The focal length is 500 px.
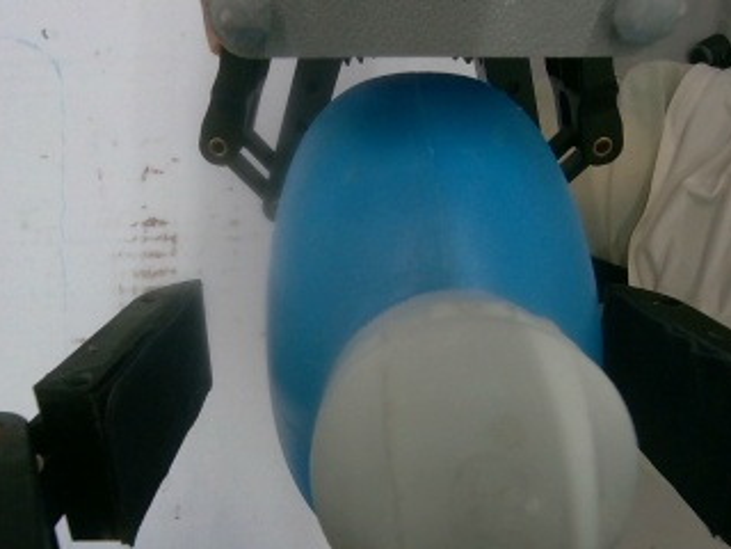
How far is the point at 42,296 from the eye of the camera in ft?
1.100

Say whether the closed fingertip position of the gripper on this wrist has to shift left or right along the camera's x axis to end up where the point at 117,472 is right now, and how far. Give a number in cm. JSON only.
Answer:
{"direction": "left", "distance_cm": 4.8}

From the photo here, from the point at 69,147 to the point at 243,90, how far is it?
29.1 centimetres

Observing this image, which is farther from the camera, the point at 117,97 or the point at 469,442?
the point at 117,97

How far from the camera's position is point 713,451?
83 mm

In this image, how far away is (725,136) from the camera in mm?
415

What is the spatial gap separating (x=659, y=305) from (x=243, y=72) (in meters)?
0.097

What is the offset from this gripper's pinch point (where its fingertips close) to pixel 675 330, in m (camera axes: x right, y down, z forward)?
(0.051, 0.003, -0.021)

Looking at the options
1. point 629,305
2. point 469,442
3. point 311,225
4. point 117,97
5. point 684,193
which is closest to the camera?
point 469,442

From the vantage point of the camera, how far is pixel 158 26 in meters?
0.327

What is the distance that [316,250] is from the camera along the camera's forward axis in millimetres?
61

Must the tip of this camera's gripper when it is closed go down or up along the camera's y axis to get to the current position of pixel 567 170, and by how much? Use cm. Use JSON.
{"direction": "up", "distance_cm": 3.4}

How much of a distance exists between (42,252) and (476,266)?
1.198 feet

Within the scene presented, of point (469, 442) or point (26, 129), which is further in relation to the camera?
point (26, 129)

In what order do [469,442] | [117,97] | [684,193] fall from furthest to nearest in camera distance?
[684,193] → [117,97] → [469,442]

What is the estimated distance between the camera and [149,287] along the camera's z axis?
33.6cm

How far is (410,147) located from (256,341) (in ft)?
0.960

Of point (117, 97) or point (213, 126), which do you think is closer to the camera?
point (213, 126)

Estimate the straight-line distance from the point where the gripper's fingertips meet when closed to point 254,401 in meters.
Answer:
0.256

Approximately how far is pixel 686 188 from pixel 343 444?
0.469m

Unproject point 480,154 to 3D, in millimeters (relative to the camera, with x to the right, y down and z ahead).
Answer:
(15, -15, 64)

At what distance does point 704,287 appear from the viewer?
15.62 inches

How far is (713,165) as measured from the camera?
0.409m

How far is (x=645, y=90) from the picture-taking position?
45.5 centimetres

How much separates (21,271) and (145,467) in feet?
1.030

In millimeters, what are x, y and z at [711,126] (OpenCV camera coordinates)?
(290, -124, 421)

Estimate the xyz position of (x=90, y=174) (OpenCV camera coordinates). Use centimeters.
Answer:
(-18.8, -6.8, 33.1)
